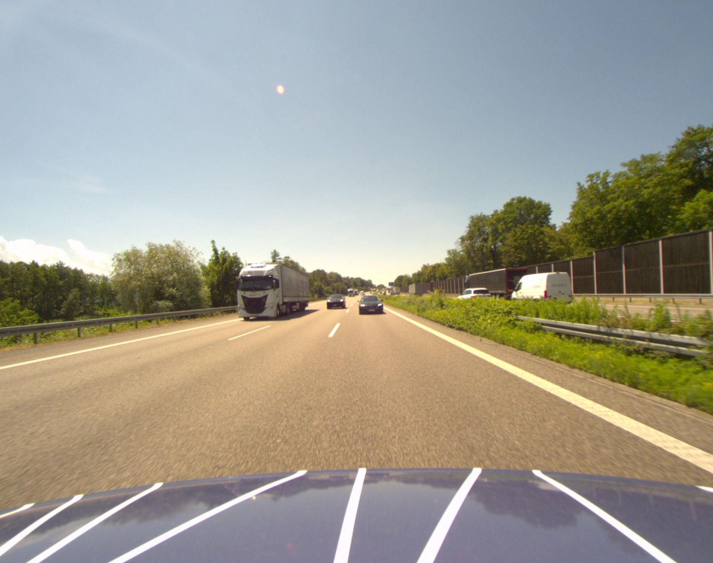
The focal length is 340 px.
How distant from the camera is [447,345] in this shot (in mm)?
10033

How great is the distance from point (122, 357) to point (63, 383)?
3287 millimetres

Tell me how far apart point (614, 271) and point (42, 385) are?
42.0 m

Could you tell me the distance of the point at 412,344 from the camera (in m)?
10.8

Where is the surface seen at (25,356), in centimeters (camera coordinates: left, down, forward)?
(1048, 240, 1082)

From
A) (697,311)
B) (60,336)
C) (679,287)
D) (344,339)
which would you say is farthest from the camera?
(679,287)

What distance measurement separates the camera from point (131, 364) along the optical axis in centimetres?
897

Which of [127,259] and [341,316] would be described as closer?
[341,316]

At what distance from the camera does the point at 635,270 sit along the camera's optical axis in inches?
1218

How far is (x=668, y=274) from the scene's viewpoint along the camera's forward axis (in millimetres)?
27653

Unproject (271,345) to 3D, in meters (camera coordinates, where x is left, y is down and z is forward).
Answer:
(2.90, 2.20, 11.52)

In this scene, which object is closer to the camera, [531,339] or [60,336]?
[531,339]

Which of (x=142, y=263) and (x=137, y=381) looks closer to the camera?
(x=137, y=381)

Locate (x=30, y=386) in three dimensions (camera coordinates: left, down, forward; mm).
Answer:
(6595, 2139, 6875)

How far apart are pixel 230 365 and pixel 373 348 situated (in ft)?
13.5

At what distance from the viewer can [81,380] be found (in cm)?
731

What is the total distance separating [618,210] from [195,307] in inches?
1602

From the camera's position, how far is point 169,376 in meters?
7.32

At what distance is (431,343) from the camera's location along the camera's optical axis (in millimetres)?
10808

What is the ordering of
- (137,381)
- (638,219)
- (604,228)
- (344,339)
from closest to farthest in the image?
(137,381) → (344,339) → (638,219) → (604,228)

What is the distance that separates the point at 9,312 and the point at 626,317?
79.4ft

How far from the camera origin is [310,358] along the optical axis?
895cm

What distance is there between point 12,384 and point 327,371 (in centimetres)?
655
